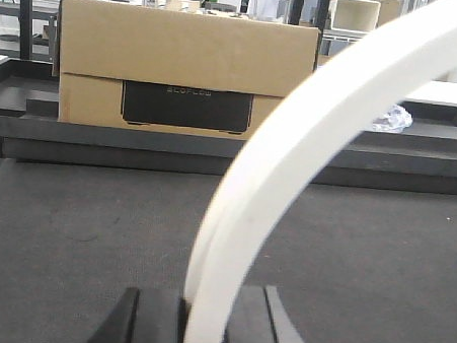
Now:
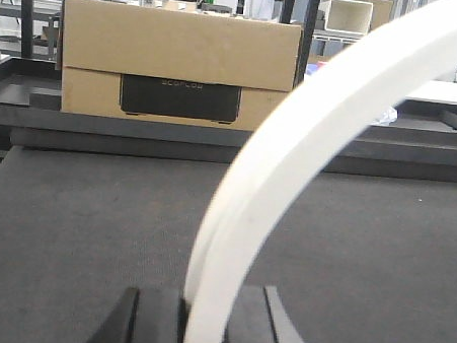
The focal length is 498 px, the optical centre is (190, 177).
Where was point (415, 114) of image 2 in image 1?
[429, 119]
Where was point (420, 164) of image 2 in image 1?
[445, 178]
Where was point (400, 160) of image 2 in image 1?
[424, 173]
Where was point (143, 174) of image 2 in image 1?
[147, 189]
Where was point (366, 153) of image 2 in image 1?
[387, 166]
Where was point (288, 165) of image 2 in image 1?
moved
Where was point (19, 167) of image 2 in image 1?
[12, 182]
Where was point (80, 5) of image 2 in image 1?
[78, 5]
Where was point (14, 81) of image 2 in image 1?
[12, 84]
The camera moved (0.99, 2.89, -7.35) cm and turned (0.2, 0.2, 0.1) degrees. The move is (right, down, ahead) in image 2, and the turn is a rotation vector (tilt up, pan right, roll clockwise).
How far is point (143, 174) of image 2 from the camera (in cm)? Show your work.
Same point in image 1: (147, 189)
Lens distortion: small
Corrected for the turn = (147, 189) rotated by (-0.2, -0.2, -0.1) degrees = (145, 191)
Shift in y = 191 - 174 = 17 px
Pixels from centre = 191 - 177 = 14 px
Depth = (focal length * move down - pixels from centre * move ahead) / shift = (498 * 2.89 - 14 * (-7.35)) / 17 = (1439.22 - (-102.9)) / 17 = 1542.12 / 17 = 90.7 cm
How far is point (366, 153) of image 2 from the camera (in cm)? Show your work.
Same point in image 1: (387, 166)
Lens distortion: small
Corrected for the turn = (387, 166) rotated by (-0.2, -0.2, -0.1) degrees = (385, 167)
Shift in x = 385 - 366 = 19 px
Pixels from centre = 385 - 190 = 195 px
Depth = (focal length * move right - pixels from centre * move ahead) / shift = (498 * 0.99 - 195 * (-7.35)) / 19 = (493.02 - (-1433.25)) / 19 = 1926.27 / 19 = 101.4 cm
